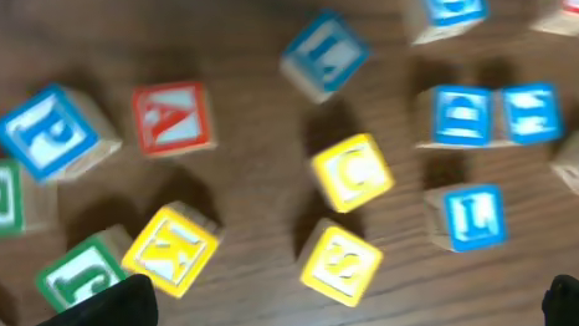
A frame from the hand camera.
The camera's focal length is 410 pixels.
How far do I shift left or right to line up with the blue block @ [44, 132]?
12.6 cm to the left
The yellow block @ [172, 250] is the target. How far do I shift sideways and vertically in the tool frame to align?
7.6 cm to the left; 4.3 cm down
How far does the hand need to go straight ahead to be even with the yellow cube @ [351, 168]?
about 10.1 cm
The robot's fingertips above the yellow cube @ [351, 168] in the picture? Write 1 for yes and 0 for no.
0
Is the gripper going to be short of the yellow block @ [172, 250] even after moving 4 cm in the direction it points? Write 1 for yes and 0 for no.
1
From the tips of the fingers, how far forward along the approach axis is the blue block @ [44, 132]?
about 8.3 cm
